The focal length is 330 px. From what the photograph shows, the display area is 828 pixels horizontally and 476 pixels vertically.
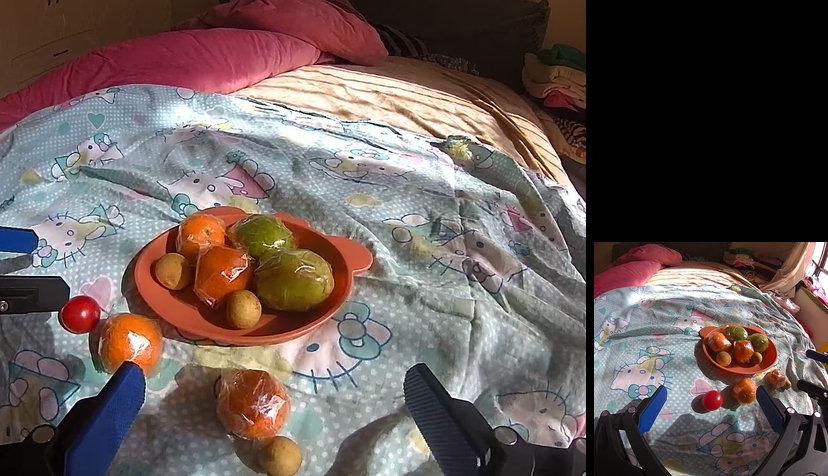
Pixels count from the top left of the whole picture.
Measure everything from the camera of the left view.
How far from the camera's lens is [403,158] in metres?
0.417

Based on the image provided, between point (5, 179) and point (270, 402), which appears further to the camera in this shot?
point (5, 179)

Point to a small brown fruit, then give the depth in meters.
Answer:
[279,450], 0.134 meters

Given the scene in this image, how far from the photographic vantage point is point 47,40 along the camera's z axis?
1.427 metres

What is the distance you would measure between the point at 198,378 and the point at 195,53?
0.627m

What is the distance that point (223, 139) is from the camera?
15.35 inches

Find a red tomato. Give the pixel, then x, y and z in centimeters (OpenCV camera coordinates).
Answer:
[80, 314], at (-14.6, 4.9, 18.4)

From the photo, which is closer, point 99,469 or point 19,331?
point 99,469

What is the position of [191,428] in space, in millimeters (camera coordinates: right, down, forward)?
(-55, 104, 150)

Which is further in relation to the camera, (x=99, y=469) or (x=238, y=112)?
(x=238, y=112)

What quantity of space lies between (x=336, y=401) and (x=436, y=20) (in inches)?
77.16

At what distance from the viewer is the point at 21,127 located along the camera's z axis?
0.315 metres

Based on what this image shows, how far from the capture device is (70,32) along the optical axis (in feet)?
5.124

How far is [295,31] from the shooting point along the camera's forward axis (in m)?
0.837

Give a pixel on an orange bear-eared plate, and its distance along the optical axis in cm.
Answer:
(350, 256), 23.0 cm

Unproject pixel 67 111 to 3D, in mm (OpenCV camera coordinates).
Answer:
(-315, -194, 360)

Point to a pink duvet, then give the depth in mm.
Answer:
(183,60), 550 mm

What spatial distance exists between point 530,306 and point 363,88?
0.660 metres

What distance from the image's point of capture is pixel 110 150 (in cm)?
37.6

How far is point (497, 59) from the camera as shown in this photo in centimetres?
134.2

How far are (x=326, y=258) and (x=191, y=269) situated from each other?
10.0 cm
